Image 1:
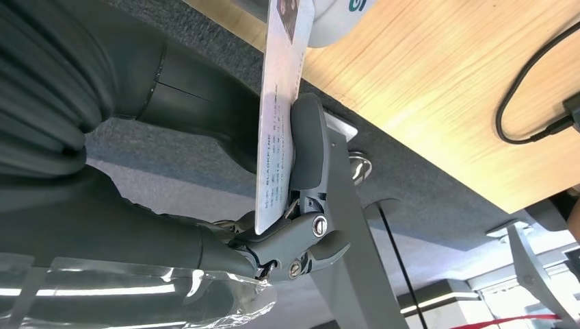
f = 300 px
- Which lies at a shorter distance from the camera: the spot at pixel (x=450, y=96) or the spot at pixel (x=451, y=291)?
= spot at pixel (x=450, y=96)
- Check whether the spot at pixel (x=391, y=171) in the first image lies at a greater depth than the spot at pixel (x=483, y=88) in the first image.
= Yes
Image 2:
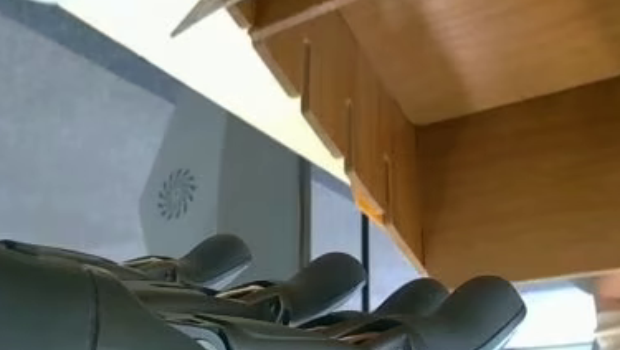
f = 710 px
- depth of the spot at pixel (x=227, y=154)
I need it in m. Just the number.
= 1.21
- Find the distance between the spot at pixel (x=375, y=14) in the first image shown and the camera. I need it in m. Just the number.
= 0.16
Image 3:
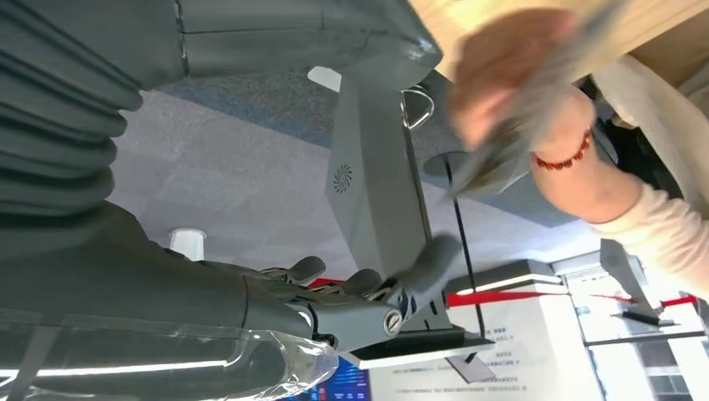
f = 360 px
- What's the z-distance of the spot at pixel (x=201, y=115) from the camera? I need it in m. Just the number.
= 1.55
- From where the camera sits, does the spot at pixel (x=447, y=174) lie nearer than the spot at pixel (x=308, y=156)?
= No
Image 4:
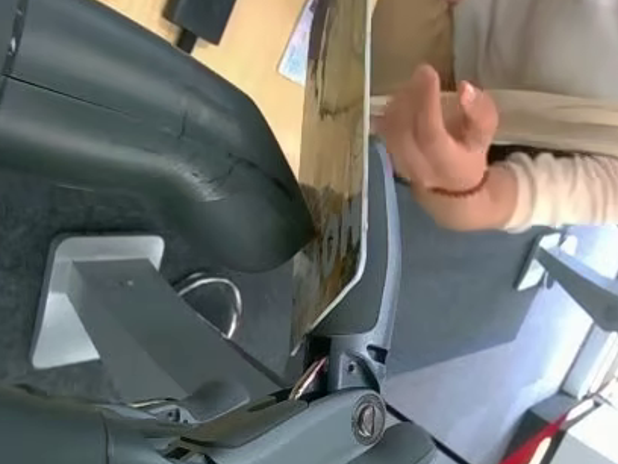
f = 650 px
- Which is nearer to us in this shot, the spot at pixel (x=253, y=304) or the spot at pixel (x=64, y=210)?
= spot at pixel (x=64, y=210)
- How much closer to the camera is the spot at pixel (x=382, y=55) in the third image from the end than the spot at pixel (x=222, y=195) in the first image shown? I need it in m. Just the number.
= 1.38
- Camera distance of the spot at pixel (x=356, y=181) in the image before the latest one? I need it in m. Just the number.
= 1.07
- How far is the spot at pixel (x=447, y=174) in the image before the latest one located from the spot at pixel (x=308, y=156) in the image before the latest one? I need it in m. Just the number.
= 0.92
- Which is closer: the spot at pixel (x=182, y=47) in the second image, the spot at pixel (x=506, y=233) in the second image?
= spot at pixel (x=506, y=233) in the second image
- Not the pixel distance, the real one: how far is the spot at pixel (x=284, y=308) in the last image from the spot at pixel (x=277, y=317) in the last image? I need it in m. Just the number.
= 0.04
